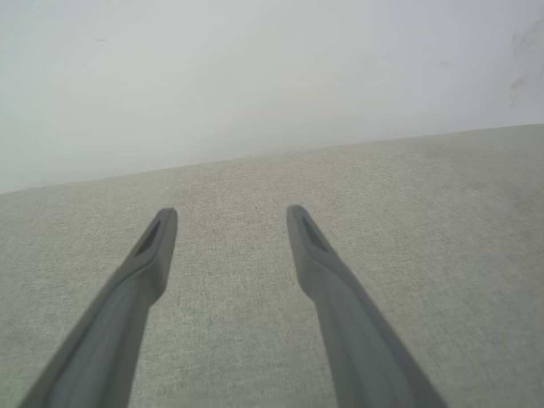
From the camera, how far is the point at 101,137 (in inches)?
20.32

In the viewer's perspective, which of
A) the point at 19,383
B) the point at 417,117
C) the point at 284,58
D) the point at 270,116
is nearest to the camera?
the point at 19,383

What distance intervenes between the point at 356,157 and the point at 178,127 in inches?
13.85

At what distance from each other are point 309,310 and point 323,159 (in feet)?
0.778

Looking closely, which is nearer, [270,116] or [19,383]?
[19,383]

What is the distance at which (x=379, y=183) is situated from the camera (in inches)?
12.30

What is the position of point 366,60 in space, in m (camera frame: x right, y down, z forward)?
(0.183, -0.280, 0.543)

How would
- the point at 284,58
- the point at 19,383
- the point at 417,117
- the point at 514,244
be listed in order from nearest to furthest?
the point at 19,383, the point at 514,244, the point at 284,58, the point at 417,117

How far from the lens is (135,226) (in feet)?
0.848

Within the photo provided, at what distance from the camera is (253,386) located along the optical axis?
150 mm

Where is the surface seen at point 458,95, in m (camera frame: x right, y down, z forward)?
(0.410, -0.239, 0.627)

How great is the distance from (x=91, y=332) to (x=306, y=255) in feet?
0.189

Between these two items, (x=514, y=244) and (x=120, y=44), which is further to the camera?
(x=120, y=44)

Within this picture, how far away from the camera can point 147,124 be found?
0.522 meters

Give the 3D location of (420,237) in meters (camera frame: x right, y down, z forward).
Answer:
(0.122, 0.028, 0.239)

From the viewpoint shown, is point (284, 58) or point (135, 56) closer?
point (135, 56)

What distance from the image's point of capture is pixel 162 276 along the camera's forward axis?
83mm

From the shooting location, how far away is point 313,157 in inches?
15.39

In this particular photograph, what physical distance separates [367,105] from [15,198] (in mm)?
636

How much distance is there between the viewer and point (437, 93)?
61.4 centimetres

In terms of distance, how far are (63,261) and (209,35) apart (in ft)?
1.395

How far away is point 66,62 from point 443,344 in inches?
24.55

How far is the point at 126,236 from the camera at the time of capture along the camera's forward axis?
0.247m
